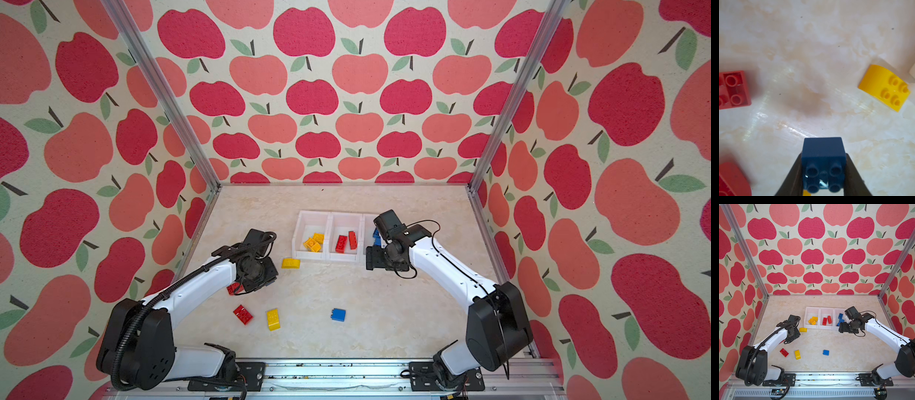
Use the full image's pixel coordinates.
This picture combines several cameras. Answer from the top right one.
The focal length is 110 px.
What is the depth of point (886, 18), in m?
0.127
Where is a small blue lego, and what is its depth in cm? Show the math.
Pixel: (823, 152)
Edges: (802, 166), (845, 164)
Span in pixels = √((845 - 802)² + (166 - 164)²) = 43 px
True span ≈ 3.1 cm
Depth = focal length × true span / span in pixels = 110 × 3.1 / 43 = 7.9 cm
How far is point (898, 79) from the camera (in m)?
0.122
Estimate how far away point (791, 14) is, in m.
0.113
